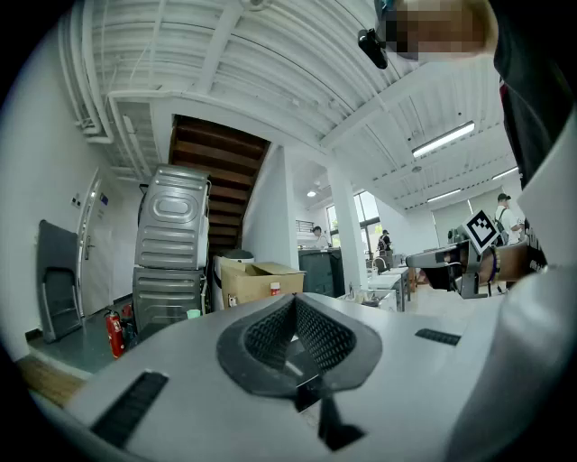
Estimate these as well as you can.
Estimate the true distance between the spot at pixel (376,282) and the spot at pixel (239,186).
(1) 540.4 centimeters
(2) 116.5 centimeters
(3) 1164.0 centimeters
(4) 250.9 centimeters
4
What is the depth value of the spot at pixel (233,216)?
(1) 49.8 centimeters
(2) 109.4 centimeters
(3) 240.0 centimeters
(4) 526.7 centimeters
3
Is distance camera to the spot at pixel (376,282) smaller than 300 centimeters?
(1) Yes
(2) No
1
